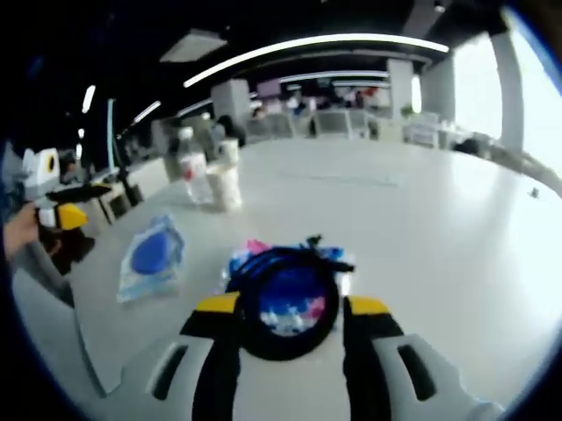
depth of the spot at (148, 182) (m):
1.50
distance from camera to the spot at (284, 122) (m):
2.31
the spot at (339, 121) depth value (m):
1.98
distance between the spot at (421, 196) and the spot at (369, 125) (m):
2.72
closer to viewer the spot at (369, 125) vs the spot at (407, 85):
spot at (369, 125)
